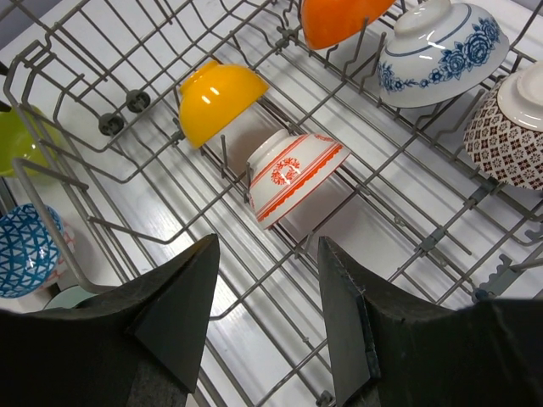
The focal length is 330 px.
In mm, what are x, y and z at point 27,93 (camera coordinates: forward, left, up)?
(373, 283, 122)

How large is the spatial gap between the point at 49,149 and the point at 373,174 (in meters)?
0.470

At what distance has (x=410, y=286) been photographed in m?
0.347

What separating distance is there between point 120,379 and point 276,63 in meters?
0.477

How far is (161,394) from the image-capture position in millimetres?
82

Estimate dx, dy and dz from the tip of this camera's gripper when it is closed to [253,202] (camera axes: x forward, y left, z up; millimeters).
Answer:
(158, 18, 18)

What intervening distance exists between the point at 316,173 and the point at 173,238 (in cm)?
22.5

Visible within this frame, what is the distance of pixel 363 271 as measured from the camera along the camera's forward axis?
0.100 metres

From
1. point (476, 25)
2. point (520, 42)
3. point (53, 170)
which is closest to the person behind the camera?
point (476, 25)

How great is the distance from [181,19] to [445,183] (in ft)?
1.577

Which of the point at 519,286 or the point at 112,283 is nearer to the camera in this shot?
the point at 519,286

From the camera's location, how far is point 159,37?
0.545 m

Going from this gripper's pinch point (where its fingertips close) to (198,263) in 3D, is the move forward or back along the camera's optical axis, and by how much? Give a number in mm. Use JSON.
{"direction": "back", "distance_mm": 36}

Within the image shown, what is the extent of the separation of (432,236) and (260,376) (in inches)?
9.01

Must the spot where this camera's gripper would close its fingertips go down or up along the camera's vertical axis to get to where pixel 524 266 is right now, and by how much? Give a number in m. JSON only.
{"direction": "down", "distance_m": 0.032}

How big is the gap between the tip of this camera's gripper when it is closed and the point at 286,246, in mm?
242

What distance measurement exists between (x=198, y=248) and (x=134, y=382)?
0.193 feet

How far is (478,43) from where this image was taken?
0.884 ft

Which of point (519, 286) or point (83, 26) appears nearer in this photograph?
point (519, 286)

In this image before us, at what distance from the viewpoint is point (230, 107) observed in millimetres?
327

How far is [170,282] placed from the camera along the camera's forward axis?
0.091 m

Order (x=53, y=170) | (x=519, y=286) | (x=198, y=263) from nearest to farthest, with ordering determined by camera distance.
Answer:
(x=198, y=263)
(x=53, y=170)
(x=519, y=286)

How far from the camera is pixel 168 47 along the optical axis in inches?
21.04

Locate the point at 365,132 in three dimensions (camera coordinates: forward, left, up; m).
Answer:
(0.415, -0.108, 0.086)

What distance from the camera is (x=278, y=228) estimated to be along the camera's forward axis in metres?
0.396

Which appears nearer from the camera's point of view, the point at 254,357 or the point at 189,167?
the point at 254,357

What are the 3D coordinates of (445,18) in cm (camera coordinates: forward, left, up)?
(27.7, -14.0, 15.4)
